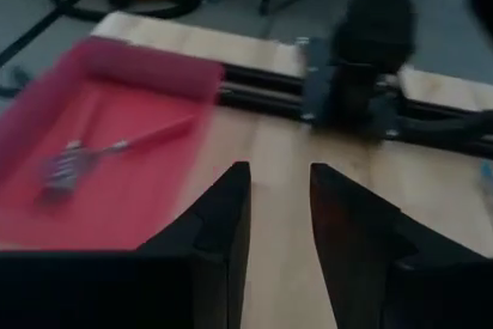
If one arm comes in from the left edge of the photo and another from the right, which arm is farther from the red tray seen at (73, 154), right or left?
right
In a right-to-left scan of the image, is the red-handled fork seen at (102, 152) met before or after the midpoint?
after
